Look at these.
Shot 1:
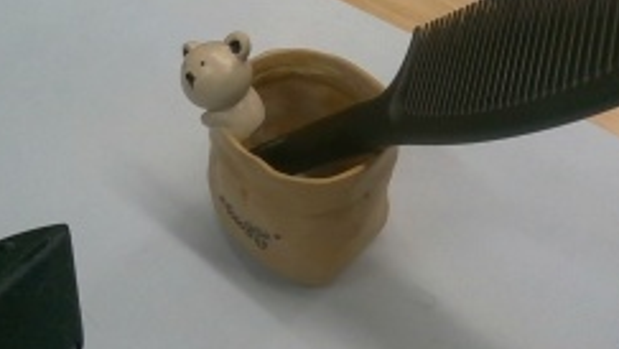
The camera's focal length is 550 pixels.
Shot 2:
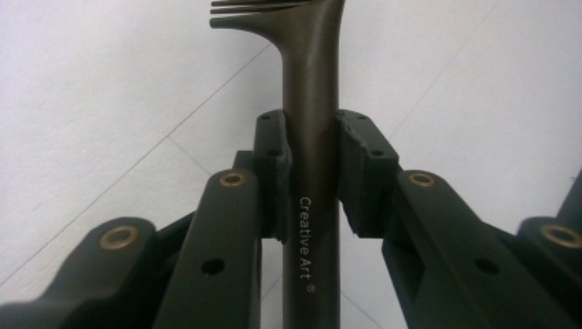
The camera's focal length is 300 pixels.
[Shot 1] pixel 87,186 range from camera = 29 centimetres
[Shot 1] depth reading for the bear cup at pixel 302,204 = 20 centimetres
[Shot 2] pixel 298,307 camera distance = 10 centimetres
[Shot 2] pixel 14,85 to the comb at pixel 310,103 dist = 16 centimetres
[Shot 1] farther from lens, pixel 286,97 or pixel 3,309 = Pixel 286,97
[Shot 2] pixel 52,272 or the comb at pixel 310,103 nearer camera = The comb at pixel 310,103
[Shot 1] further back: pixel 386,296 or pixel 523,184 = Pixel 523,184
